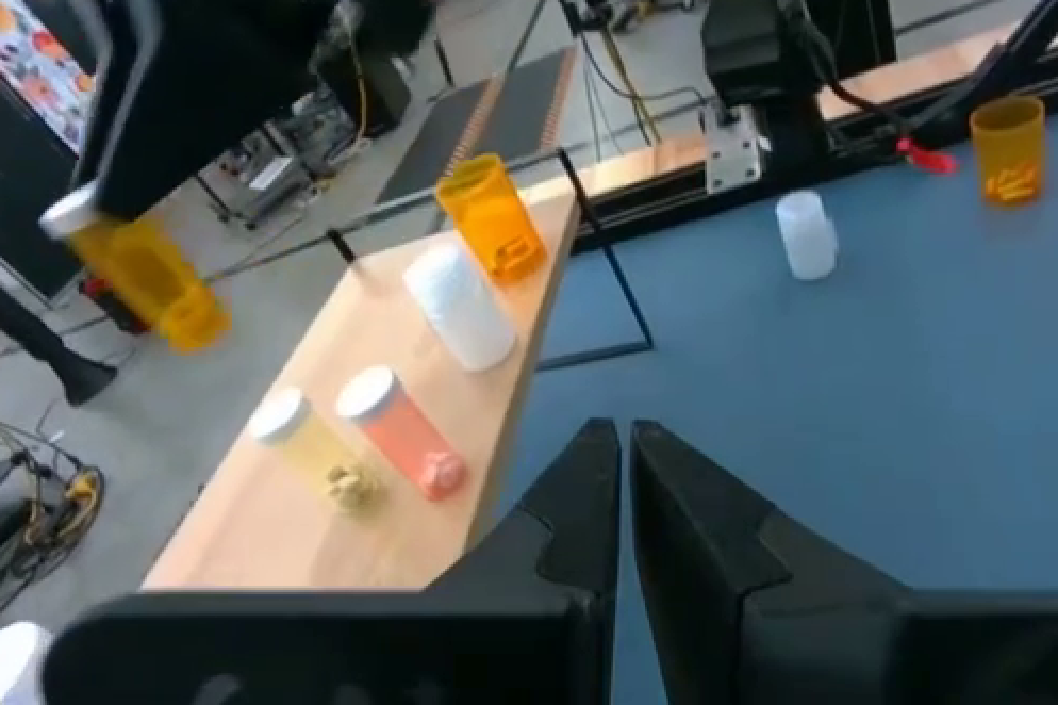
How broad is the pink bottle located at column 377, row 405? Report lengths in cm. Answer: That'd be about 2.3 centimeters.
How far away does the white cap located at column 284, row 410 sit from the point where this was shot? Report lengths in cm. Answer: I'd estimate 29.2 centimeters.
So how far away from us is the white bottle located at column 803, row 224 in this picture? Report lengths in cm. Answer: It's roughly 49.6 centimeters from the lens.
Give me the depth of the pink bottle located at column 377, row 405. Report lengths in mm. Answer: It's 268 millimeters away.
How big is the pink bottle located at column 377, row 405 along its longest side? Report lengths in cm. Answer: I'd say 6.7 centimeters.
